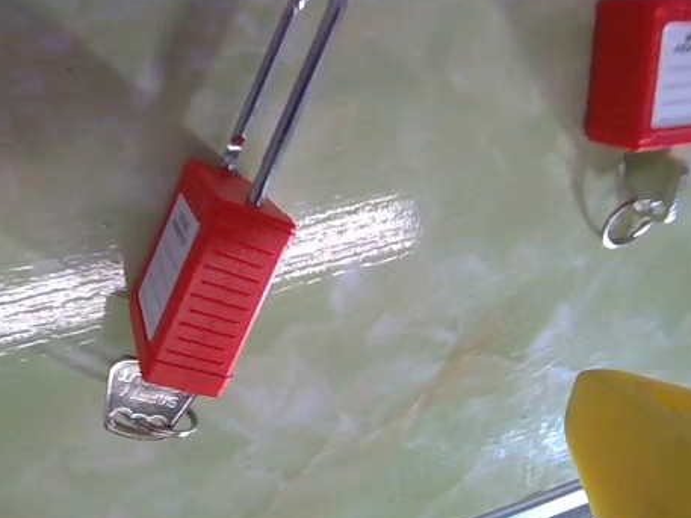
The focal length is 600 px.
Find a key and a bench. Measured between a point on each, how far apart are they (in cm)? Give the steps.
Key: at (150, 405), depth ≈ 17.6 cm
Bench: at (8, 41), depth ≈ 14.1 cm
Gap across the image ≈ 10.4 cm
Depth gap = 17.6 - 14.1 = 3.5 cm
Total distance = √(gap across the image² + depth gap²) = √(10.4² + 3.5²) = 11.0 cm
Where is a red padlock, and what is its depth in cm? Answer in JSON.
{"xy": [210, 290], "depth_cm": 13.0}
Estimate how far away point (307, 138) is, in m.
0.168
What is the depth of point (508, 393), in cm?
21.5
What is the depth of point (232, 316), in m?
0.133
